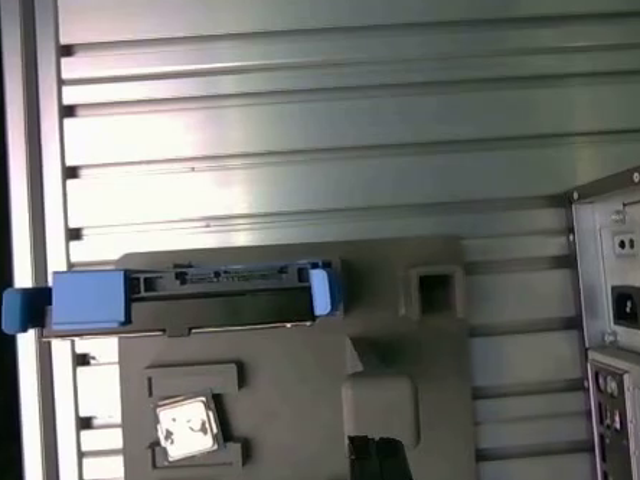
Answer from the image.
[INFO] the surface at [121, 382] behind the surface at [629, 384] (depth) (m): 0.058
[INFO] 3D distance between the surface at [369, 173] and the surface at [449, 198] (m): 0.054
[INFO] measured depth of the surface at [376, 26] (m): 0.372
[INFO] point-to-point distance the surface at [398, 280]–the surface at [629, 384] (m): 0.142
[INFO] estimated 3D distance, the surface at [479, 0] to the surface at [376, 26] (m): 0.070
